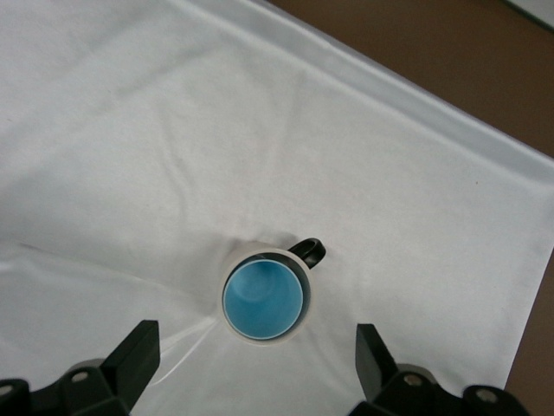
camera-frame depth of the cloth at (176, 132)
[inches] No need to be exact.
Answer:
Approximately 14 in.
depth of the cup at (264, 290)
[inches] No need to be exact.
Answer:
Approximately 14 in.
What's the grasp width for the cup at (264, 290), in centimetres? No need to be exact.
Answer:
Roughly 8 cm.
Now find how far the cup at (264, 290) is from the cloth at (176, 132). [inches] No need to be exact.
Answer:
It comes to 8 in.
